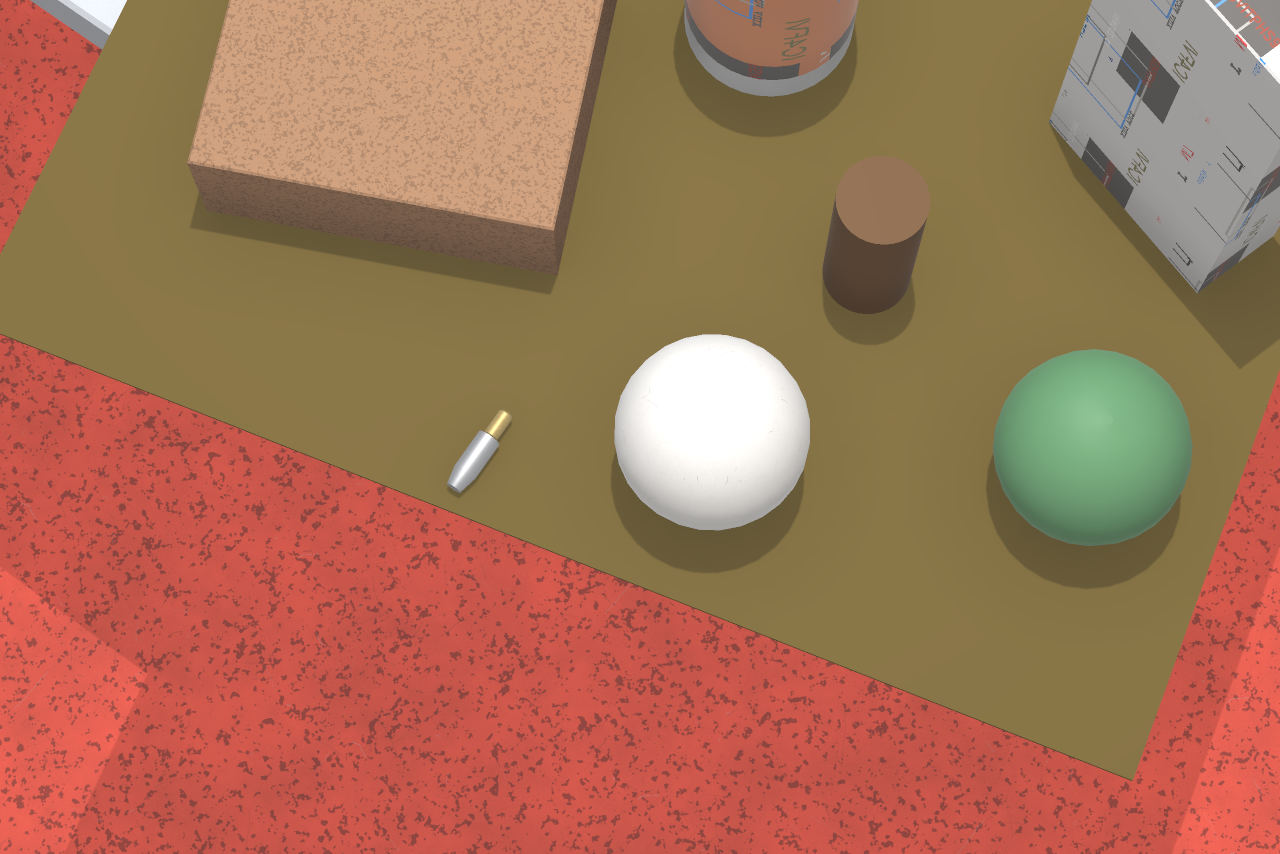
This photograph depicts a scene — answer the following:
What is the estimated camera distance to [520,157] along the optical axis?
38.60 inches

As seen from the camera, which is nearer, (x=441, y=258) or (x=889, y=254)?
(x=889, y=254)

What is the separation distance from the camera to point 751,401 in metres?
0.937

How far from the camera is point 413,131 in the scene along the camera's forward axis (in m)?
0.983

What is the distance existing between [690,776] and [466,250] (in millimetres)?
812

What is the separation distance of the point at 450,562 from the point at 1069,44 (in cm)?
84.2

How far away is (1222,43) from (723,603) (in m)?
0.258

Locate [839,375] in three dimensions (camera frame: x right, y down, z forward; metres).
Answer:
(0.071, -0.018, 1.007)

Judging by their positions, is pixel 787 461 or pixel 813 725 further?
pixel 813 725

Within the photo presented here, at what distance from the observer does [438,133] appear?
0.983 metres

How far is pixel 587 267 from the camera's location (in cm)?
101.9

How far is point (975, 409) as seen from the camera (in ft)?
3.293

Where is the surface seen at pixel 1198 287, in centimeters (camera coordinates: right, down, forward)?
(19.9, -5.0, 101.1)

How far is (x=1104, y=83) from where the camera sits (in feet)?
3.181

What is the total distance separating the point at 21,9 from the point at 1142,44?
1.160m

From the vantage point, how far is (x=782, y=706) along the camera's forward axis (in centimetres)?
178.0

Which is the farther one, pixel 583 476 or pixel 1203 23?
pixel 583 476
